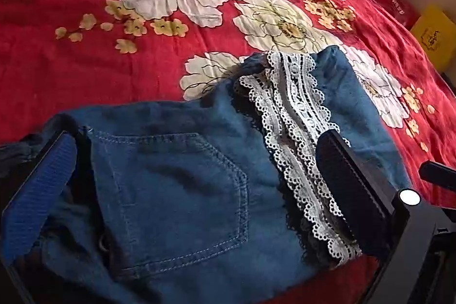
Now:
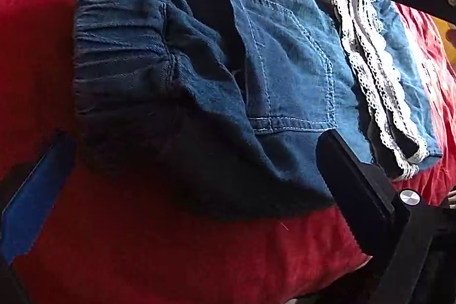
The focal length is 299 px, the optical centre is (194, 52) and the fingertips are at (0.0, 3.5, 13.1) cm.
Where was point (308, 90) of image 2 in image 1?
[207, 217]
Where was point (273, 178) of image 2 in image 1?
out of view
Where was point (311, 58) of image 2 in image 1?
[214, 181]
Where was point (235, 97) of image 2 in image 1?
[92, 263]
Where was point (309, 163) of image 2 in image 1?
[185, 292]
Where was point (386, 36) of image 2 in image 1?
[331, 104]
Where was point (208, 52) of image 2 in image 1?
[69, 233]
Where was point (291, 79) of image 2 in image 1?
[172, 221]
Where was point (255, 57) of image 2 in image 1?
[117, 223]
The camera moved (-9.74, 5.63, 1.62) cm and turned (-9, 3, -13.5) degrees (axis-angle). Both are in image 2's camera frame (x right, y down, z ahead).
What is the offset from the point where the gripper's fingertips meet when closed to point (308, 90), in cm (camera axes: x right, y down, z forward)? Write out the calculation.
Same point in image 1: (207, 217)
Lens distortion: large, but it has little effect on this depth
Corrected for the turn = (207, 217) rotated by (9, -3, 13.5) degrees = (160, 158)
Parallax in x = 160 - 308 = -148 px
Pixels from centre = 160 - 194 = -34 px
Depth = (focal length × move right - pixels from centre × move ahead) / parallax = (299 × (-9.74) - (-34) × 1.62) / (-148) = (-2912.26 - (-55.08)) / (-148) = -2857.18 / (-148) = 19.3 cm
Right of the camera ≈ 7.8 cm
Down from the camera ≈ 2.6 cm
From the fingertips = (right, down, depth) - fingertips = (7.8, 2.6, 19.3) - (0.0, 3.5, 13.1) = (7.8, -0.9, 6.2) cm
Between the fingers? no
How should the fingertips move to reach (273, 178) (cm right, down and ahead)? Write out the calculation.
Same point in image 1: out of view, so can't triangulate
Estimated depth ≈ 11.4 cm
Right of the camera ≈ 3.3 cm
Down from the camera ≈ 5.3 cm
From the fingertips = (right, down, depth) - fingertips = (3.3, 5.3, 11.4) - (0.0, 3.5, 13.1) = (3.3, 1.8, -1.7) cm
Between the fingers? maybe
